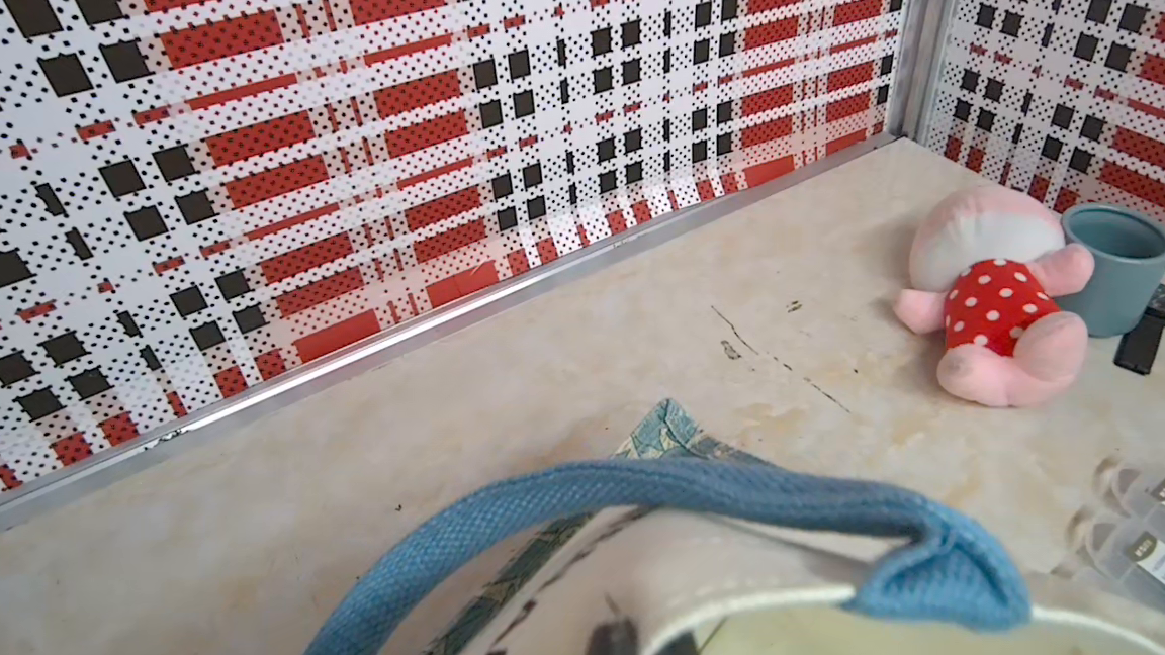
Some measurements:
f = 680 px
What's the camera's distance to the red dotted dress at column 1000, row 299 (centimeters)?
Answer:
~48.1 centimetres
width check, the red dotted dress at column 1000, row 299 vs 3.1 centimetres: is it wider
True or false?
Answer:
True
